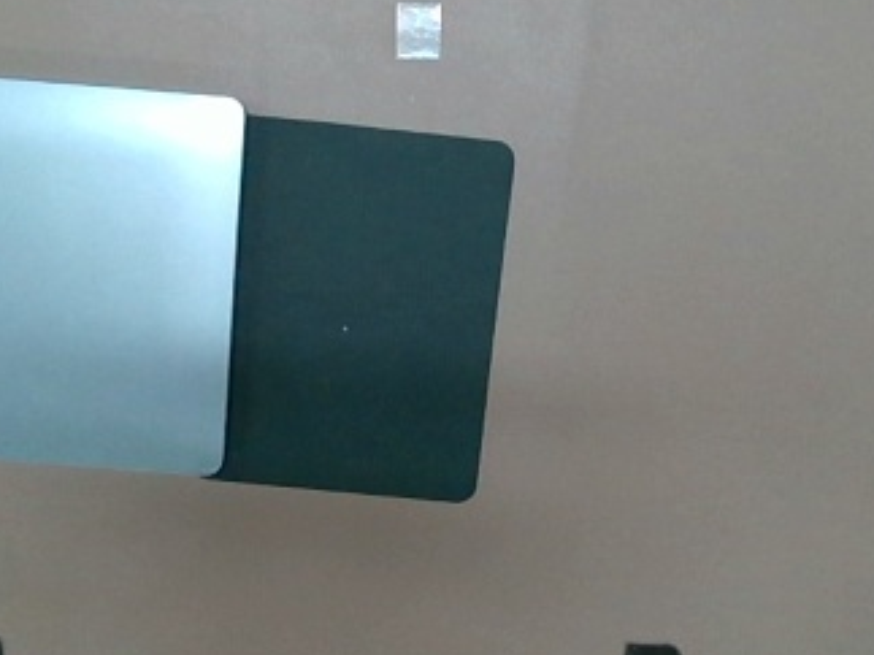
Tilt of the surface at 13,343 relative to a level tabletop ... 1°
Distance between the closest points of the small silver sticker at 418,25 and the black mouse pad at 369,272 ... 0.040 m
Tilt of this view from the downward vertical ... 11°
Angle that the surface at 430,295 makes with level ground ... 1°
